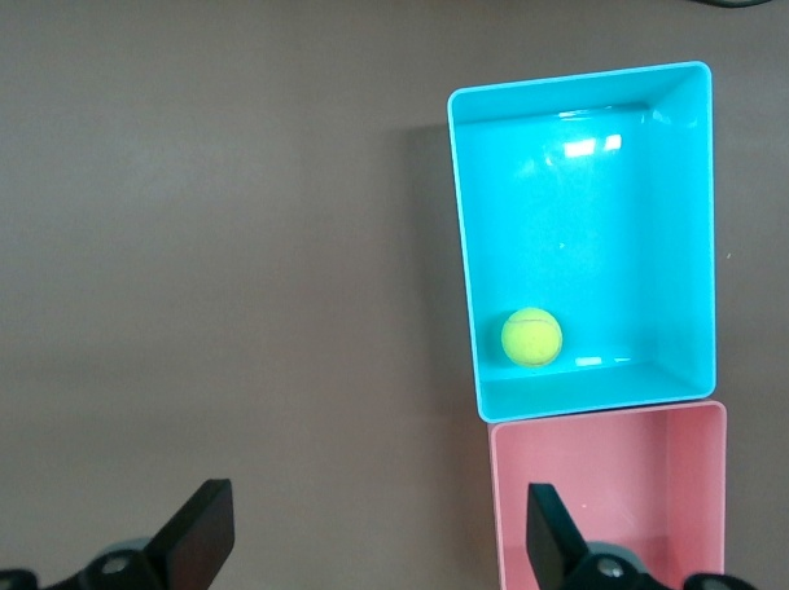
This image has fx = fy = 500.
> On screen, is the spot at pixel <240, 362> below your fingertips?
No.
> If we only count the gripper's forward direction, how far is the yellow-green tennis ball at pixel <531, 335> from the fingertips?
Approx. 36.3 cm.
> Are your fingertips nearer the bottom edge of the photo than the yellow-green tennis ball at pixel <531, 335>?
Yes.
